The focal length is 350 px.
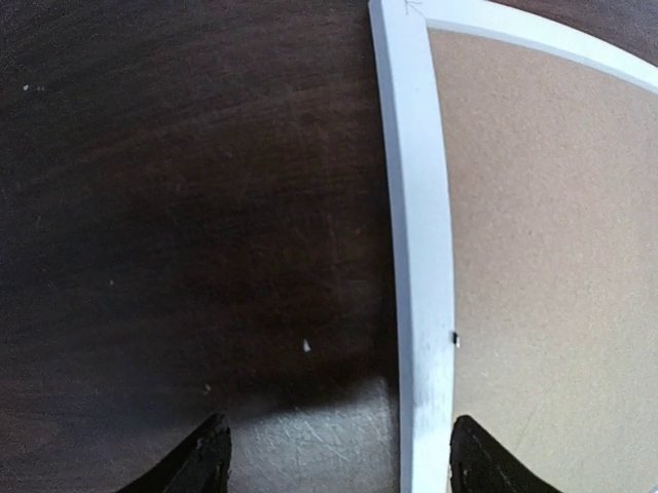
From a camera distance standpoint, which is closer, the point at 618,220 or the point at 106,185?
the point at 106,185

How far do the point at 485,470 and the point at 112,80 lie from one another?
166 millimetres

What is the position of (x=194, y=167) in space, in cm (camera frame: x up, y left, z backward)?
(2.9, 4.7, -10.4)

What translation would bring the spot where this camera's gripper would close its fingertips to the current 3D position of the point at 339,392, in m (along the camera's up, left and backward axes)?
(0.004, 0.000, -0.025)

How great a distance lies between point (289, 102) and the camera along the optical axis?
0.108 m

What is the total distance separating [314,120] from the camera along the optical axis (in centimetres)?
11.0

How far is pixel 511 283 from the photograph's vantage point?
0.399 feet

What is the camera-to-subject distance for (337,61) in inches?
4.30

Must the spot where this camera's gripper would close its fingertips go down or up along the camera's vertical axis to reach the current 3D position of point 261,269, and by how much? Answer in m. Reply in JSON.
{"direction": "up", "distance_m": 0.049}

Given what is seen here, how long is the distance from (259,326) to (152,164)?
65 mm

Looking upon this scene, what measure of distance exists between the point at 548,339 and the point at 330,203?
0.106m

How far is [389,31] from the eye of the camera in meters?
0.106

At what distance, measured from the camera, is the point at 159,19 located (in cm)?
9.6

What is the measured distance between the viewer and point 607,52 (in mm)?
128

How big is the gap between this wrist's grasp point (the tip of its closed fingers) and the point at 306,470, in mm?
43

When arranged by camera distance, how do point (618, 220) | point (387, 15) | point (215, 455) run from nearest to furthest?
1. point (215, 455)
2. point (387, 15)
3. point (618, 220)

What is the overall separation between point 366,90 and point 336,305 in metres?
0.076

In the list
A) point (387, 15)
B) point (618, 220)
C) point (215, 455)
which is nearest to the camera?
point (215, 455)

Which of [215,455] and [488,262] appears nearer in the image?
[215,455]

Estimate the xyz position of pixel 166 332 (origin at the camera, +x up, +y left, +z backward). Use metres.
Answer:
(-0.026, 0.058, -0.106)

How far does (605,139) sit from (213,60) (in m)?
0.180

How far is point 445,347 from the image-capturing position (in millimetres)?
117

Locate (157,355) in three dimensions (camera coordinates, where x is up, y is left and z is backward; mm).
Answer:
(-34, 63, -106)

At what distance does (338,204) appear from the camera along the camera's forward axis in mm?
113

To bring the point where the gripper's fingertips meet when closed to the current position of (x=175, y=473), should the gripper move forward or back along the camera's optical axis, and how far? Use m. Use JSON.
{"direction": "back", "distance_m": 0.034}

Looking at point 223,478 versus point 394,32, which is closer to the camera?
point 223,478

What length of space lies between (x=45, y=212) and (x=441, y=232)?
0.473 feet
